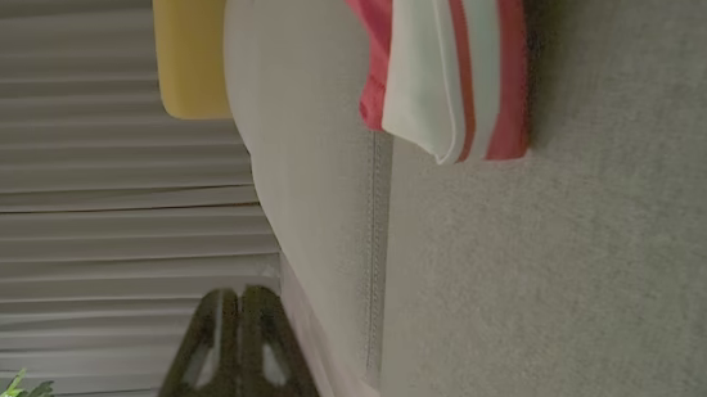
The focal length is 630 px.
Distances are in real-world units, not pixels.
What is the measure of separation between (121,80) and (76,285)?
1.319 metres

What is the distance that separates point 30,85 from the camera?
3.366 metres

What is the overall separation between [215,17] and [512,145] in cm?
264.6

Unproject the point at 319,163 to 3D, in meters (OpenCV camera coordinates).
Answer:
(-0.038, -0.037, 0.691)

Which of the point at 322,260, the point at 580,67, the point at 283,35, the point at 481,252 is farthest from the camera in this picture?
the point at 283,35

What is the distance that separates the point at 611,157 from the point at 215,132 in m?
3.619

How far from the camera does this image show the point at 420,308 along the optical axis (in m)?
0.320

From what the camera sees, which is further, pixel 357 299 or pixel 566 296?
pixel 357 299

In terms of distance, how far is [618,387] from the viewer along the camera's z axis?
0.586ft

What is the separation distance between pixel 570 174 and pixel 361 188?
415 millimetres

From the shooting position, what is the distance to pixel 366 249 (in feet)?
2.020

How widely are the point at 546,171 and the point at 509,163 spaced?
2.3 centimetres

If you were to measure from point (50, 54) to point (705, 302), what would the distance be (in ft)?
12.247

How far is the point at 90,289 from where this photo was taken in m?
3.769

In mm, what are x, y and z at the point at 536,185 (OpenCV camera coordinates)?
(57, -4, 217)

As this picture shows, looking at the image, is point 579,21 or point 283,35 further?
point 283,35

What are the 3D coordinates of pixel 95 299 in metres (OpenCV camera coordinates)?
(-1.632, 0.640, 3.796)

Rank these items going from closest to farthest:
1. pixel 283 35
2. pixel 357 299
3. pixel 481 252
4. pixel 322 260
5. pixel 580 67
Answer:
pixel 580 67 < pixel 481 252 < pixel 357 299 < pixel 322 260 < pixel 283 35

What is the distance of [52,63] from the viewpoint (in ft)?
11.039

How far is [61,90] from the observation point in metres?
3.412

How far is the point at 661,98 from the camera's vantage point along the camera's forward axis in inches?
6.58

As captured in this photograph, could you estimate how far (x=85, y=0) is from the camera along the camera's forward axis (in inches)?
130.86

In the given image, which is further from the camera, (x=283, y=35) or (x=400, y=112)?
(x=283, y=35)
